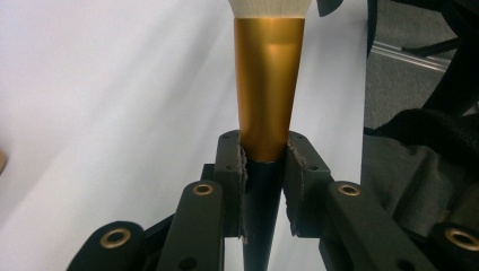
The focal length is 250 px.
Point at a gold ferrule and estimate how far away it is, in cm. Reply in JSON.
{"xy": [268, 36], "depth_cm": 7.4}
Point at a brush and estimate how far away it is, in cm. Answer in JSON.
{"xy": [268, 19], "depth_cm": 7.2}
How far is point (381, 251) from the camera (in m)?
0.05
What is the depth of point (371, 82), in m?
1.21
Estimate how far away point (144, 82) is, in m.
0.24
